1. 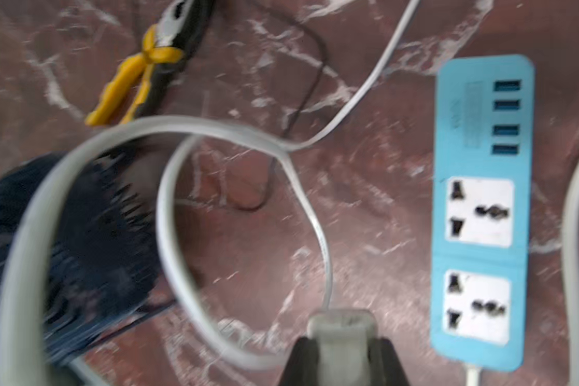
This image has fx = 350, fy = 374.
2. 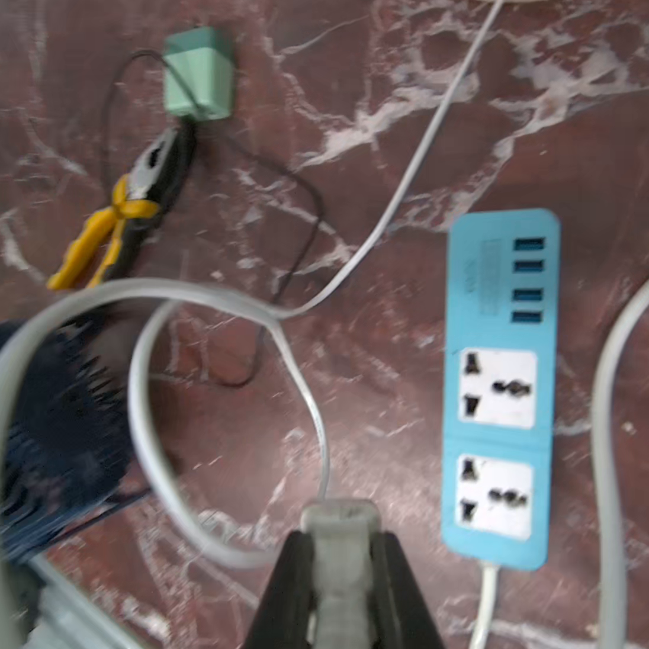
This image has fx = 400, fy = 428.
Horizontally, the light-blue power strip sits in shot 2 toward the right.
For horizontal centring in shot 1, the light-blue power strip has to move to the left.
